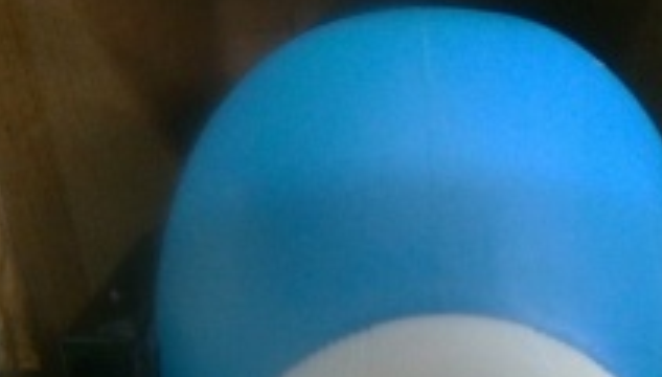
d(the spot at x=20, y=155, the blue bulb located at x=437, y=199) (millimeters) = 42
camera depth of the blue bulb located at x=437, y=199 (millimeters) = 69
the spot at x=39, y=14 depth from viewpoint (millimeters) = 77
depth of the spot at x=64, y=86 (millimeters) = 81
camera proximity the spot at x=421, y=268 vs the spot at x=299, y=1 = spot at x=421, y=268
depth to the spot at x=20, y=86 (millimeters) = 71
